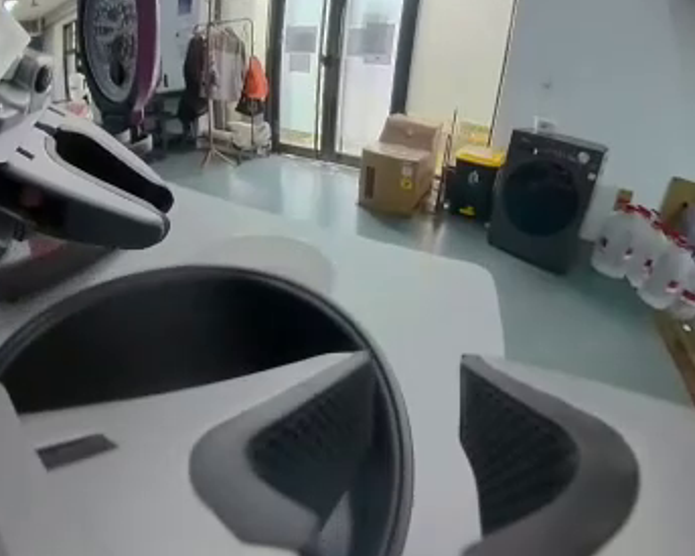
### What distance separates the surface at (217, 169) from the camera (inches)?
123.9 inches, roughly.

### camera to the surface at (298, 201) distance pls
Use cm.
It's 258.3 centimetres away.

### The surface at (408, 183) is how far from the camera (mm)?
I'd say 2172 millimetres.

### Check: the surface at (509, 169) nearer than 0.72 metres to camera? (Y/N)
N.

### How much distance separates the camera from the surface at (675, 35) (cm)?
96.2 centimetres from the camera.

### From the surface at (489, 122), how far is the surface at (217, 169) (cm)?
Just about 284.7 centimetres.

